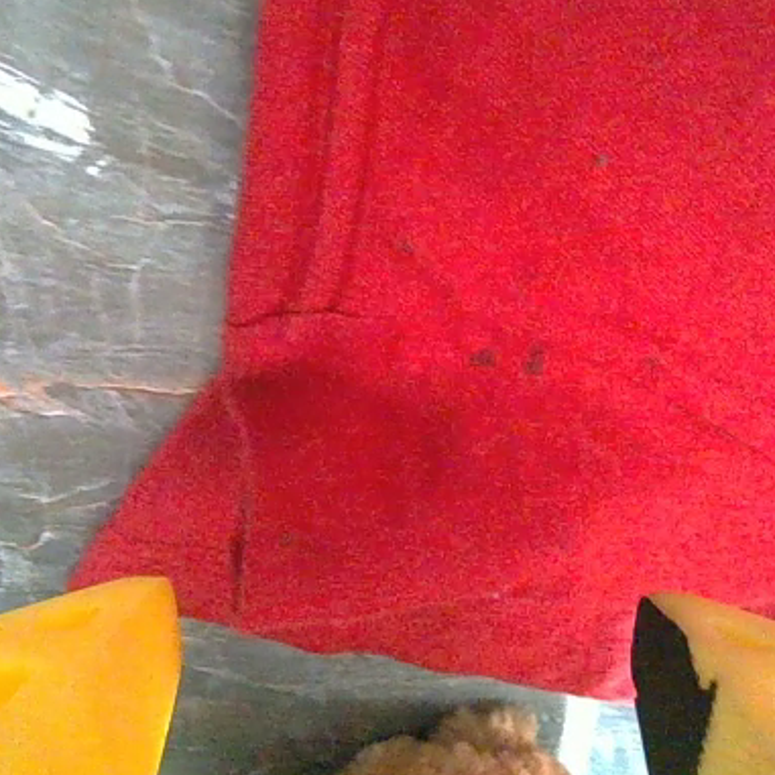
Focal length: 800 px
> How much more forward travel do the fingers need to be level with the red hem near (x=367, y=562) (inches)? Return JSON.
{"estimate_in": 2.0}
